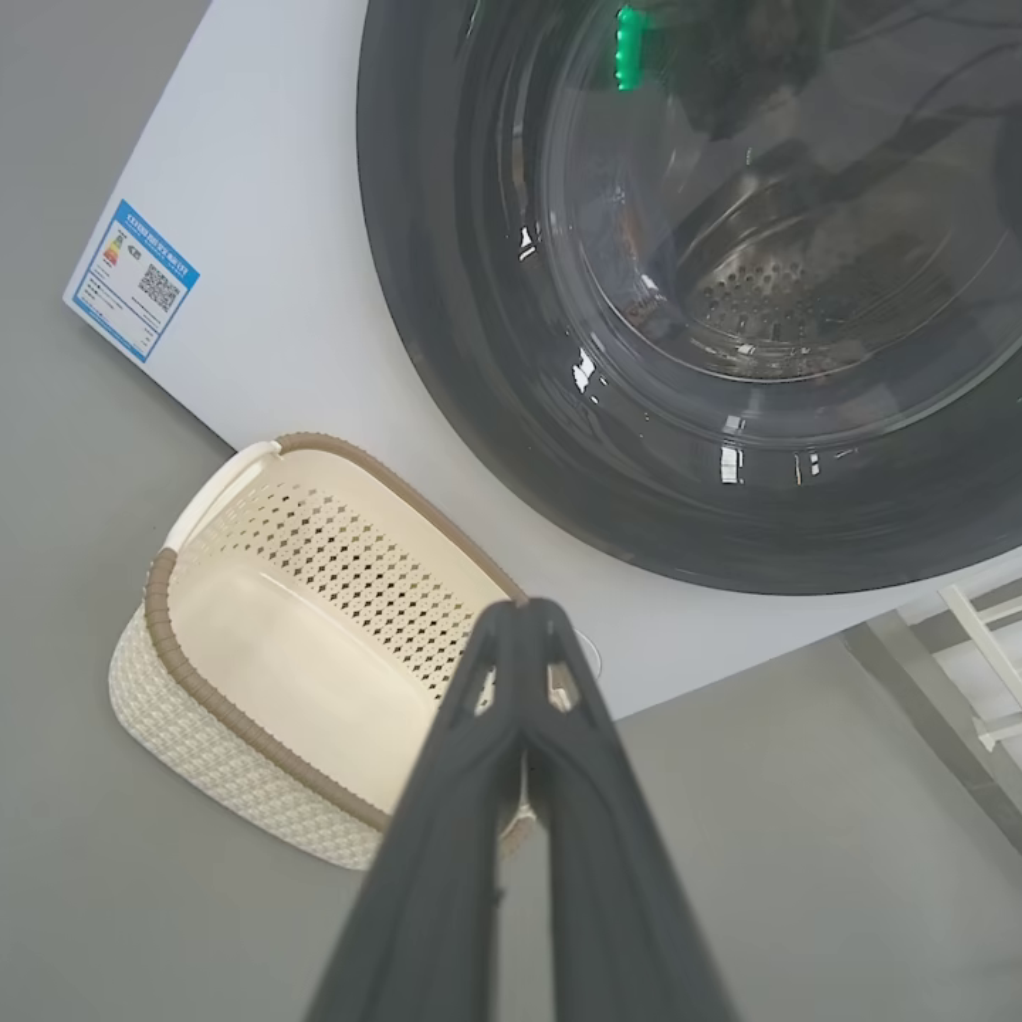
- What does the blue label sticker seen at [135, 281] measure across?
- 65 millimetres
- Taking depth into account, what's the distance between the basket seen at [318, 586] and the blue label sticker seen at [135, 281]?
- 255 millimetres
- Tell me the distance from the camera to the basket.
- 549 millimetres
- Estimate how far from the lens the blue label sticker seen at [135, 281] is.
- 473 millimetres
